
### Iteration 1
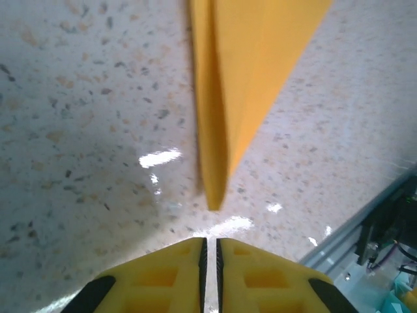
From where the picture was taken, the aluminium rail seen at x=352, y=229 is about 28.1 centimetres away.

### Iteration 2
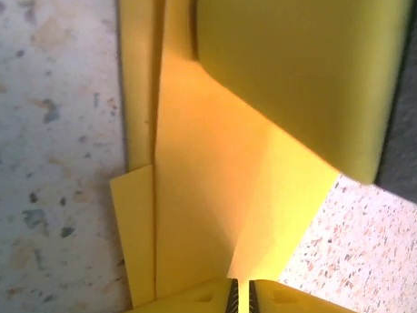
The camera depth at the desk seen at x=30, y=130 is 5.7 centimetres.
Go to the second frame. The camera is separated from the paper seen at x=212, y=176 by 8.5 centimetres.
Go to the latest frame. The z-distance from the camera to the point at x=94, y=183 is 6.6 centimetres.
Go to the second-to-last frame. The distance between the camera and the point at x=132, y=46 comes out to 7.6 centimetres.
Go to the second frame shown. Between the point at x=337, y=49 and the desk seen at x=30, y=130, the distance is 4.7 centimetres.
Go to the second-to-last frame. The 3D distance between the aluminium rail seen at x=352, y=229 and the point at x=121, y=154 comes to 28.6 centimetres.
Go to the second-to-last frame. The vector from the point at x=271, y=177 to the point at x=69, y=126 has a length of 10.7 centimetres.
